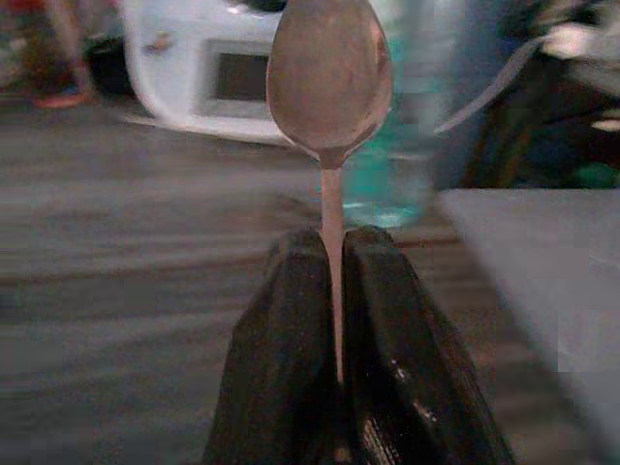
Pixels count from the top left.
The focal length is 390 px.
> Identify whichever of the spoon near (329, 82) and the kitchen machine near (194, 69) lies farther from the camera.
kitchen machine
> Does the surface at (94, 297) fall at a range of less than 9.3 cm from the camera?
no
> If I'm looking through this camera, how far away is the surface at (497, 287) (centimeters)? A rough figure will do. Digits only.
24
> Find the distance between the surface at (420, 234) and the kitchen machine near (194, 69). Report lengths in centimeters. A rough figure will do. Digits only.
27
